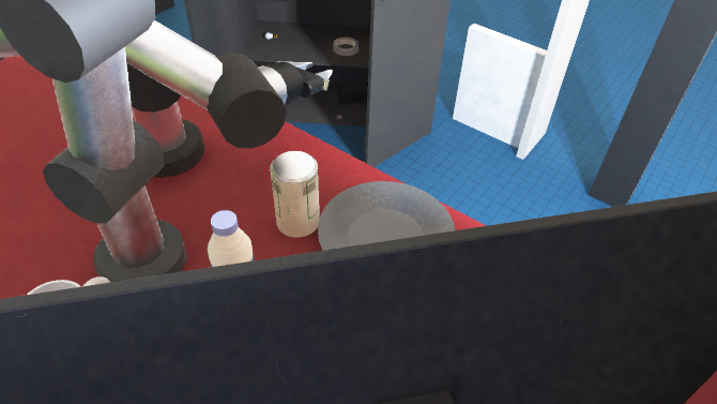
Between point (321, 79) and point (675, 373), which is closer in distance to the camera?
point (675, 373)

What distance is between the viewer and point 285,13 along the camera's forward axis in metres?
2.478

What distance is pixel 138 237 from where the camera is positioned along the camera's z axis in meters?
0.750

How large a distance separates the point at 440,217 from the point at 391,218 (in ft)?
0.253

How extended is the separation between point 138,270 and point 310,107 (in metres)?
1.861

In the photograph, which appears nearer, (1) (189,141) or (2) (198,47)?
(2) (198,47)

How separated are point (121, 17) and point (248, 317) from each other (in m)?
0.358

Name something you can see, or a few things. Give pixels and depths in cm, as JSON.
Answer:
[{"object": "can", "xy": [295, 193], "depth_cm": 80.2}]

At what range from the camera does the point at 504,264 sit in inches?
12.28

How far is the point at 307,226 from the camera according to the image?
85.7 cm

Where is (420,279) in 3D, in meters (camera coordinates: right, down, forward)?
(0.033, 0.041, 0.305)

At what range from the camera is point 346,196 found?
910 mm

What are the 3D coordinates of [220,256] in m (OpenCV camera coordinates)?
(-0.165, 0.065, 0.693)

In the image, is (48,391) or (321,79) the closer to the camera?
(48,391)

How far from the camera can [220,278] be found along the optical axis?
0.270 metres

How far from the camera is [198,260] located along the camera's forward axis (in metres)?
0.839

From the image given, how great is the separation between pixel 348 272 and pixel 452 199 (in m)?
1.943

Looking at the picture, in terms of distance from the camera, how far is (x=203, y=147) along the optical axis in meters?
0.996
